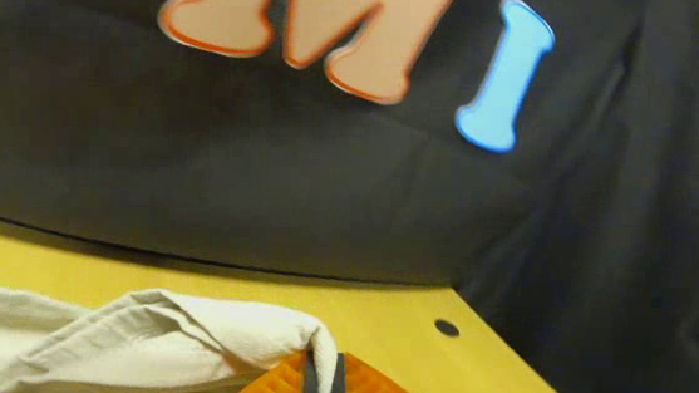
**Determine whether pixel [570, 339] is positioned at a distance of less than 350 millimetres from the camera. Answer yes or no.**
No

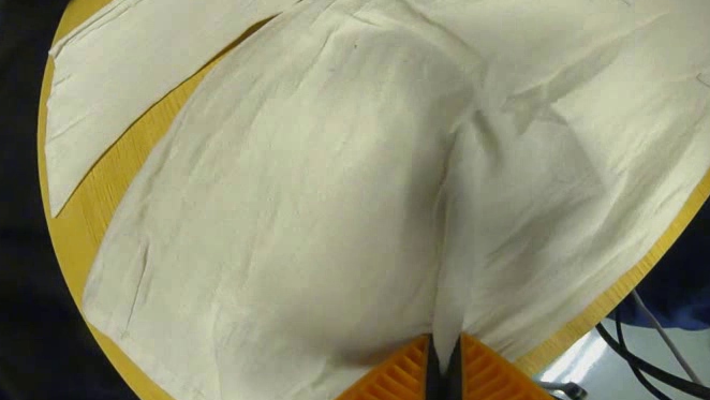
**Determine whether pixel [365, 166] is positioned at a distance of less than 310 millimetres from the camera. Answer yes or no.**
Yes

